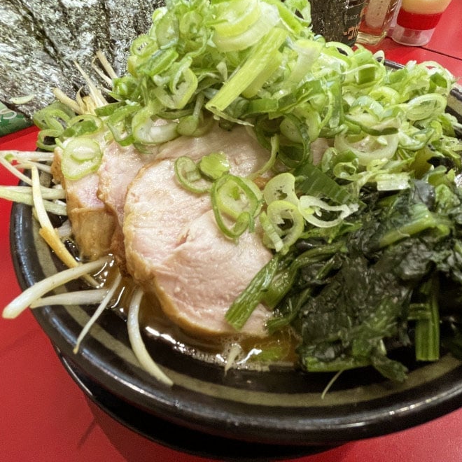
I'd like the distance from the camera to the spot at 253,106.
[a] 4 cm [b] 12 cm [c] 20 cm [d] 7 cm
[c] 20 cm
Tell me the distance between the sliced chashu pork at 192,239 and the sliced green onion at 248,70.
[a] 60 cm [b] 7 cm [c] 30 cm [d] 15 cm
[b] 7 cm
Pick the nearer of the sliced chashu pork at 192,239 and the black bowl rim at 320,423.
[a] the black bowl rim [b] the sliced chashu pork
[a] the black bowl rim
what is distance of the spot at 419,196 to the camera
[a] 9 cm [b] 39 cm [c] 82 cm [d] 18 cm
[d] 18 cm
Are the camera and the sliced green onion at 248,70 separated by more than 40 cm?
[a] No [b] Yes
[a] No
